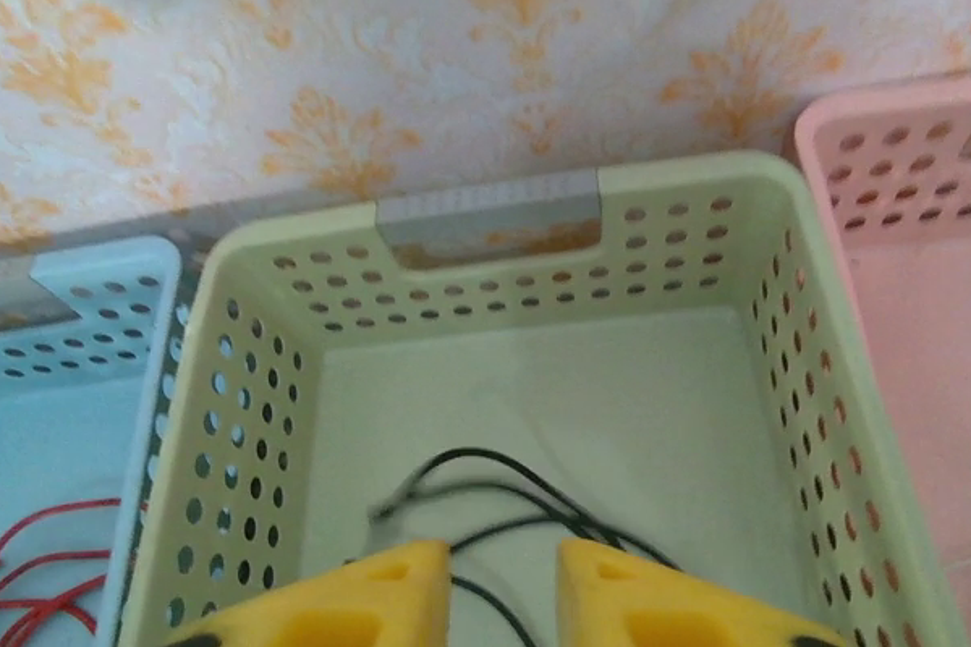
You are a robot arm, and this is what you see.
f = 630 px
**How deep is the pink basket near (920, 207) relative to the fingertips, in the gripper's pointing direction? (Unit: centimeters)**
Roughly 18.2 centimeters.

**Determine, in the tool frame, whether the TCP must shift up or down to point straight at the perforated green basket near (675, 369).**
Move down.

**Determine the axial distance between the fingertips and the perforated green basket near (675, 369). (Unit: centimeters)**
Approximately 16.2 centimeters.

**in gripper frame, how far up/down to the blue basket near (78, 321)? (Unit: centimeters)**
The gripper should go 4.1 centimeters down.

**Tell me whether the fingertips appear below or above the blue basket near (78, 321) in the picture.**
The fingertips appear below the blue basket near (78, 321) in the picture.

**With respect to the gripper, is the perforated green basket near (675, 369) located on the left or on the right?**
My answer: right.

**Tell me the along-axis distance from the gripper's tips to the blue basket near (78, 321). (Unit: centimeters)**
Roughly 17.5 centimeters ahead of the tips.

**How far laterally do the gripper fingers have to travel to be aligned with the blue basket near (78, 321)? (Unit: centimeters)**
That's 18.2 centimeters left.

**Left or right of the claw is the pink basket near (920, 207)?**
Right.

